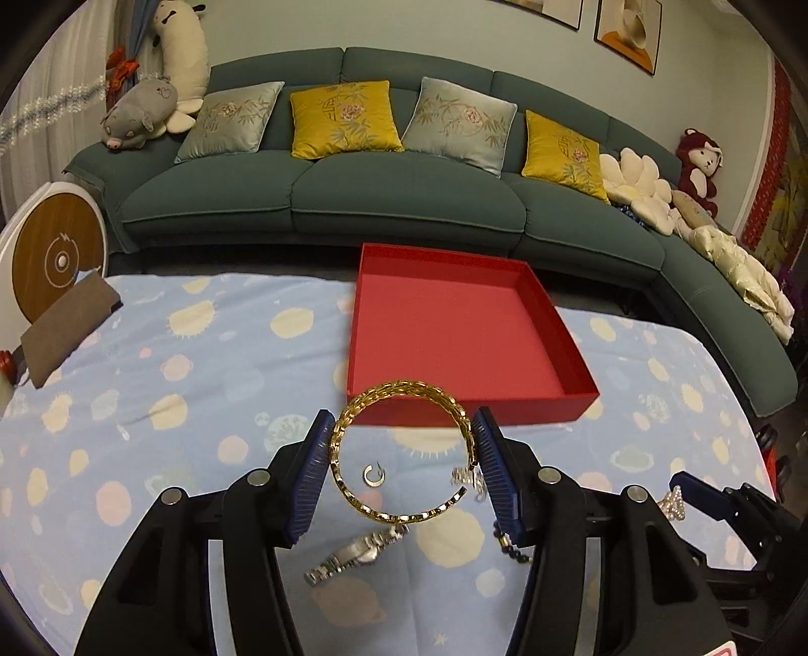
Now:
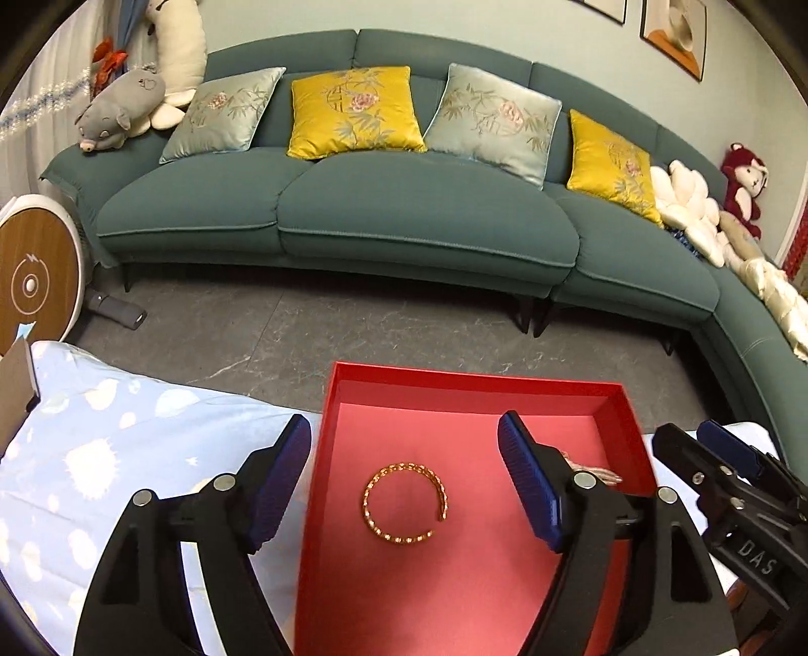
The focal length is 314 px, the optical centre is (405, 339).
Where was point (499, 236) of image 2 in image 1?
[461, 210]
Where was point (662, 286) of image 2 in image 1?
[604, 247]
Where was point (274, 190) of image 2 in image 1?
[288, 182]
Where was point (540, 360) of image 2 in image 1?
hidden
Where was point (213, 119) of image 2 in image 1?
[225, 126]
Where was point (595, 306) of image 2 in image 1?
[547, 266]
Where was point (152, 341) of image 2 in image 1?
hidden
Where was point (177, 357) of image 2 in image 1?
hidden
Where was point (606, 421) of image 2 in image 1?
[524, 288]
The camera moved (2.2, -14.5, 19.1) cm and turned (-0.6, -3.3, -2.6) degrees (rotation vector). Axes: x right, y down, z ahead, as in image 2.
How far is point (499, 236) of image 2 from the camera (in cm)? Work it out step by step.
Same point in image 1: (461, 210)
Lens distortion: too large to triangulate
Depth by eye ≈ 63.0 cm
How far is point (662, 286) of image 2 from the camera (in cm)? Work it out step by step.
Same point in image 1: (604, 247)
Lens distortion: too large to triangulate
Depth by eye ≈ 65.7 cm
